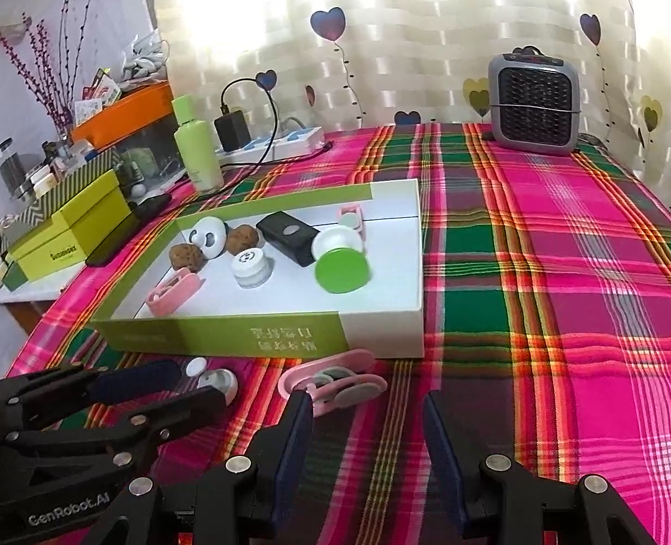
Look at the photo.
Where along the depth axis is point x=612, y=102, counting from the camera in cm? Round it. Leave out the unit.
Answer: 39
What margin of depth does point x=491, y=212 have over point x=138, y=349 in cm? Round it. Leave out the unit.
Answer: 5
Can you tell how far point x=340, y=379 is from the camera in cm? Round it. Leave out the unit.
Answer: 15
What distance separates point x=589, y=131 from the camera in cm? Round it. Leave out the unit.
Answer: 46
